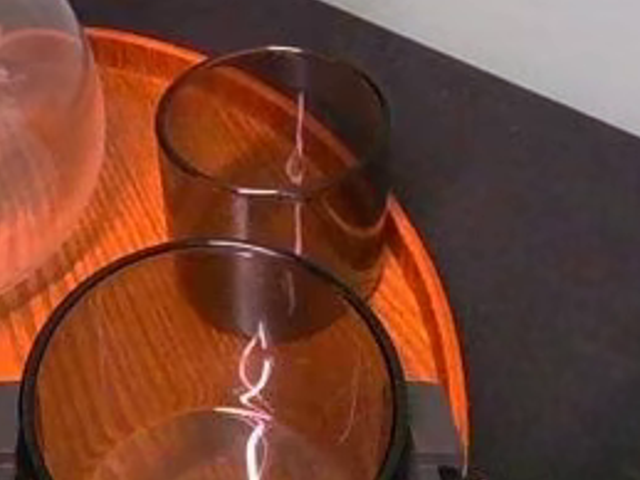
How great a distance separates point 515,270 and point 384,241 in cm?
4.2

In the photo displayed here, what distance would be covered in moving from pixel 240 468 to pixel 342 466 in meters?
0.02

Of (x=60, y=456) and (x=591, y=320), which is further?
(x=591, y=320)

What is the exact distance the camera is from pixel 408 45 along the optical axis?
0.41 meters

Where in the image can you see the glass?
[211,419]

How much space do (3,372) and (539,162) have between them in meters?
0.20

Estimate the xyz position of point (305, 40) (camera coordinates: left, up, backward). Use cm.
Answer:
(0.6, 8.5, -41.5)

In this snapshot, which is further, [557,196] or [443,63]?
[443,63]

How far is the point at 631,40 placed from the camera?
360mm

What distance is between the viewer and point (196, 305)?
0.20m

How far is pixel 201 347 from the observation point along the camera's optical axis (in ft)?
0.67

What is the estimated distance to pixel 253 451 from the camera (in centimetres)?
20.6

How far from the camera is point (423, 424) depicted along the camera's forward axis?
177mm

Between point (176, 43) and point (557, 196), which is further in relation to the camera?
point (176, 43)

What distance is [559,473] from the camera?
26.6cm

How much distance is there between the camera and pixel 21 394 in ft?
0.56

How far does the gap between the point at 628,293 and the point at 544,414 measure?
0.181 feet

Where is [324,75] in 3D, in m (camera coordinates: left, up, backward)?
(-0.001, 0.049, -0.291)
